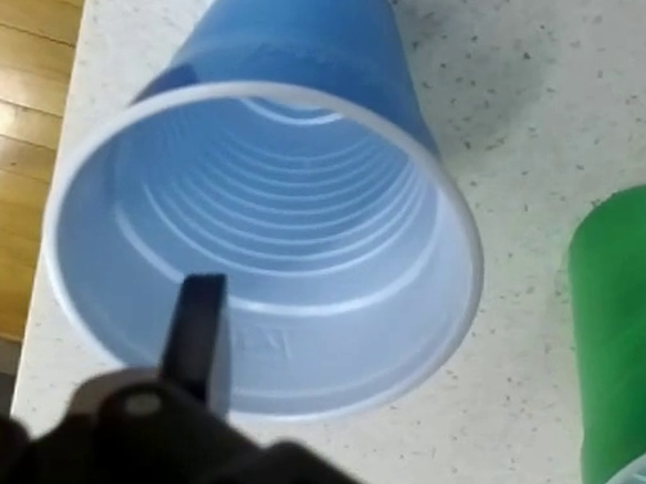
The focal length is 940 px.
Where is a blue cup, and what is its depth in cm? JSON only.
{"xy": [260, 177], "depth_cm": 27.0}
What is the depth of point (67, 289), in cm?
20.5
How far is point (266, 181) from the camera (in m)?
0.27
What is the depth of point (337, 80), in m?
0.18
